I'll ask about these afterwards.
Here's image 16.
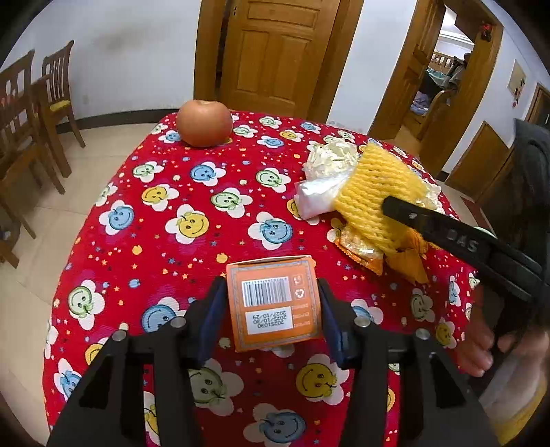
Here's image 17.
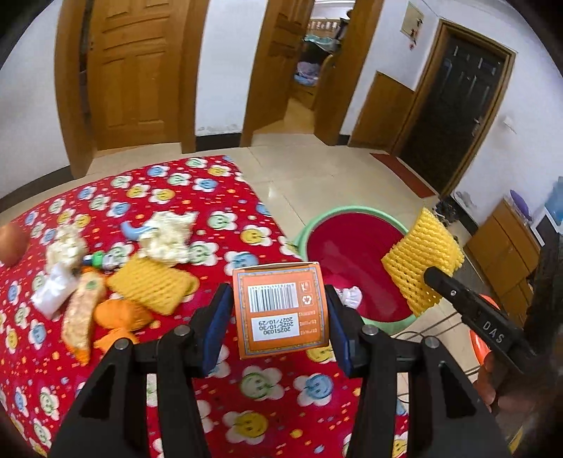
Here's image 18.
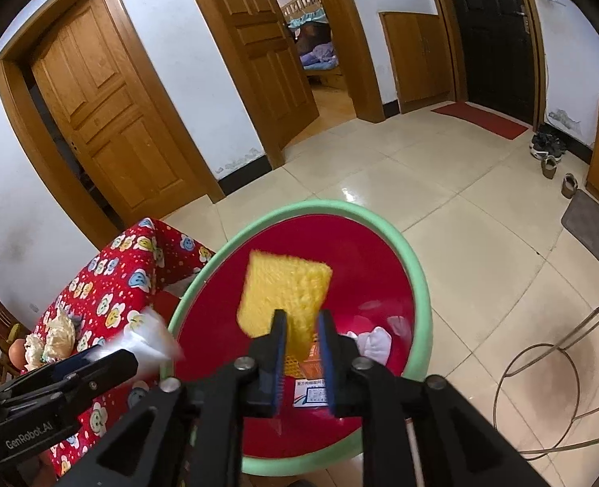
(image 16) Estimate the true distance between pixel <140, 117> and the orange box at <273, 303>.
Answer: Straight line: 1851 millimeters.
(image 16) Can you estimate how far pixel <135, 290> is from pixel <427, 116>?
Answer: My estimate is 3544 millimeters.
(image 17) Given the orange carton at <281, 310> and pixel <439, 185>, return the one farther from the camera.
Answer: I think pixel <439, 185>.
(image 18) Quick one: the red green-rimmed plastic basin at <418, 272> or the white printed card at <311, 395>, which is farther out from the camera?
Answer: My answer is the white printed card.
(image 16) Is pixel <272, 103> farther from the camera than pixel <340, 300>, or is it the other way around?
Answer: Pixel <272, 103> is the more distant one.
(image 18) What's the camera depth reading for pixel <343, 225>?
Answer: Around 232 millimeters.
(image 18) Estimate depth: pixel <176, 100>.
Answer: 1067 millimeters from the camera.
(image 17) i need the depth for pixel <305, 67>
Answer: Looks like 3124 millimeters.
